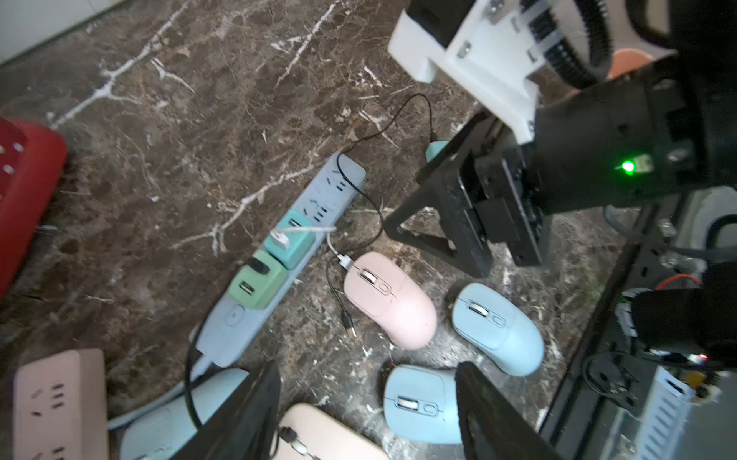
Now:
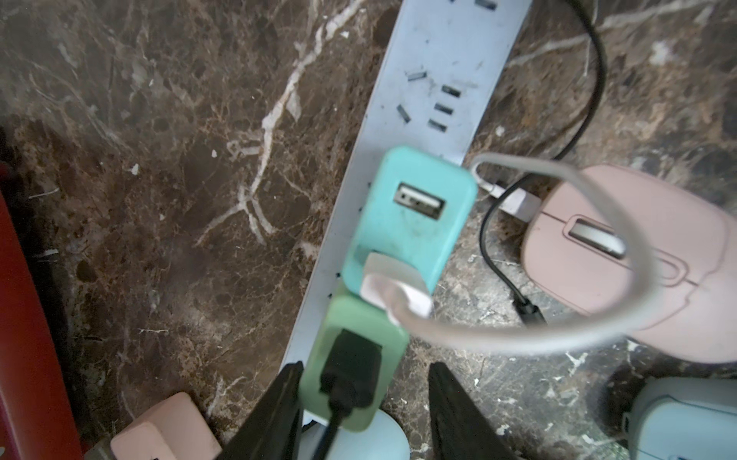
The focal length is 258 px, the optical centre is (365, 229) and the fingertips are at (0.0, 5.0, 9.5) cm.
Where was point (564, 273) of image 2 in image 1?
[356, 290]
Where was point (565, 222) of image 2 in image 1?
[359, 269]
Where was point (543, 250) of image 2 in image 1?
[351, 281]
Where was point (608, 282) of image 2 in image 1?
[369, 294]
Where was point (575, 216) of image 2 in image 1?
[362, 267]
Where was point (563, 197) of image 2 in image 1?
[361, 260]
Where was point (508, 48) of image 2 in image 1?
[345, 203]
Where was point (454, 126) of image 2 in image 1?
[322, 221]
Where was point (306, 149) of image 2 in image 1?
[259, 217]
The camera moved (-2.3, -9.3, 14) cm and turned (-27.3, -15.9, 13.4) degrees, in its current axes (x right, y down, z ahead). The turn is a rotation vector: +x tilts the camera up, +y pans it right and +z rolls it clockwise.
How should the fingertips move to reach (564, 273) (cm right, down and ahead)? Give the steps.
In image 1: (356, 290)
Lens distortion: small
Corrected for the turn = (356, 290) rotated by (27.3, 15.9, -13.4) degrees = (430, 156)
Shift in x = 430 - 564 = -134 px
Pixels from centre = 430 - 365 = 65 px
Depth = (focal length × move right - pixels from centre × move ahead) / shift = (258 × (-2.3) - 65 × 14) / (-134) = (-593.4 - 910) / (-134) = -1503.4 / (-134) = 11.2 cm
Right of the camera = (x - centre x) × depth / focal length = (564 - 365) × 11.2 / 258 = 8.6 cm
Down from the camera = (y - centre y) × depth / focal length = (273 - 229) × 11.2 / 258 = 1.9 cm
From the fingertips = (right, down, depth) - fingertips = (8.6, 1.9, 11.2) - (0.0, 5.0, 9.5) = (8.6, -3.1, 1.7) cm
If I closed now, would that point be between the fingertips? no
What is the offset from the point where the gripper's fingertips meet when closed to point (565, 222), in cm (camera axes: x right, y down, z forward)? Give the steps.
In image 1: (359, 269)
Lens distortion: small
Corrected for the turn = (359, 269) rotated by (27.3, 15.9, -13.4) degrees = (429, 133)
Shift in x = 429 - 565 = -136 px
Pixels from centre = 429 - 365 = 64 px
Depth = (focal length × move right - pixels from centre × move ahead) / shift = (258 × (-2.3) - 64 × 14) / (-136) = (-593.4 - 896) / (-136) = -1489.4 / (-136) = 11.0 cm
Right of the camera = (x - centre x) × depth / focal length = (565 - 365) × 11.0 / 258 = 8.5 cm
Down from the camera = (y - centre y) × depth / focal length = (222 - 229) × 11.0 / 258 = -0.3 cm
From the fingertips = (right, down, depth) - fingertips = (8.5, -0.3, 11.0) - (0.0, 5.0, 9.5) = (8.5, -5.3, 1.5) cm
If I closed now, would that point be between the fingertips? no
